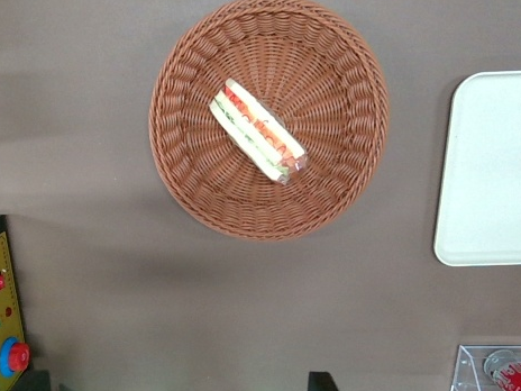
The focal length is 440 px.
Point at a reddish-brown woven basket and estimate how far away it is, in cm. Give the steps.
Position in the image: (190, 175)
Edges: (149, 117), (387, 117)
Apparent span = 387 − 149 = 238 px
True span ≈ 29.0 cm
Distance = focal length × true span / apparent span = 440 × 29.0 / 238 = 53.6 cm
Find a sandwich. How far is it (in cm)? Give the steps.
Position in the image: (257, 133)
Edges: (240, 147), (273, 116)
Apparent span = √((273 − 240)² + (147 − 116)²) = 45 px
True span ≈ 5.1 cm
Distance = focal length × true span / apparent span = 440 × 5.1 / 45 = 49.9 cm
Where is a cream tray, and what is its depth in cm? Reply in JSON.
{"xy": [510, 166], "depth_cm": 59.0}
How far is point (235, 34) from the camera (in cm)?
52.8
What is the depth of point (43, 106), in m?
0.592
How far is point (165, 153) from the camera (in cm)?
55.9
